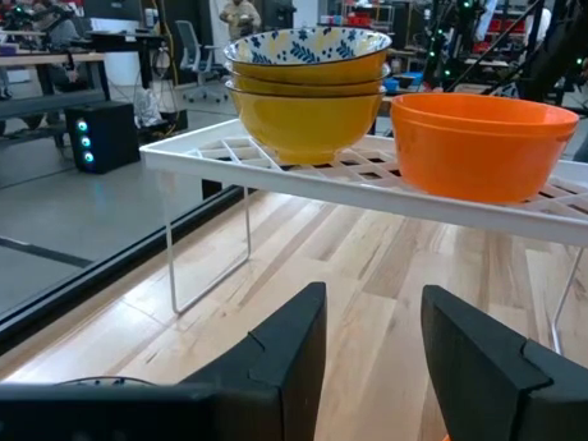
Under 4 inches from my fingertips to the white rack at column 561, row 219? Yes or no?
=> No
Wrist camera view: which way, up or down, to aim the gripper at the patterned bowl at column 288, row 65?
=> Up
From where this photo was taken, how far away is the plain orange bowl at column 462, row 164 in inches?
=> 9.5 inches
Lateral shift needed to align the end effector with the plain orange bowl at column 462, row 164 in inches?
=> 2.3 inches right
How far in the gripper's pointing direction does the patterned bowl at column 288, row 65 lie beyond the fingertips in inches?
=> 7.2 inches
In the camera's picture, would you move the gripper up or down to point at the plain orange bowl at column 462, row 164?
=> Up
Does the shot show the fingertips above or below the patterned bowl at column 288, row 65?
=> Below
